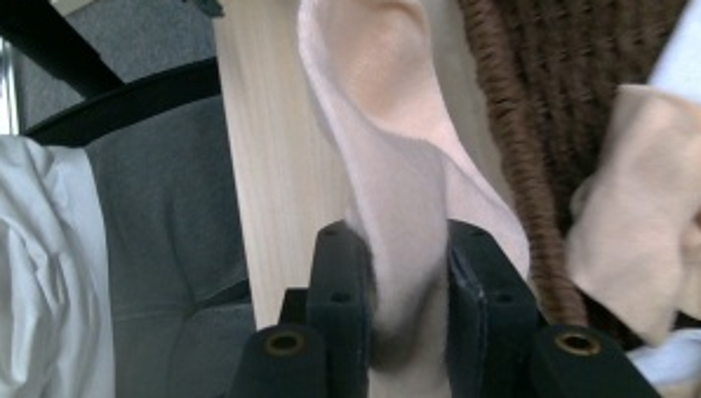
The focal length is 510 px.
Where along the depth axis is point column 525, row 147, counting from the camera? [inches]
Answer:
7 inches.
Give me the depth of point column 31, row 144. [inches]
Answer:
18 inches.
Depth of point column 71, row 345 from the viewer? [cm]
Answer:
36 centimetres.
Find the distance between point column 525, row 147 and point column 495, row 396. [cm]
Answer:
11 centimetres.
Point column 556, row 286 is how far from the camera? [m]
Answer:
0.16 metres.
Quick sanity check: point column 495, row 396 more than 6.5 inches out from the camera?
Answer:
No.
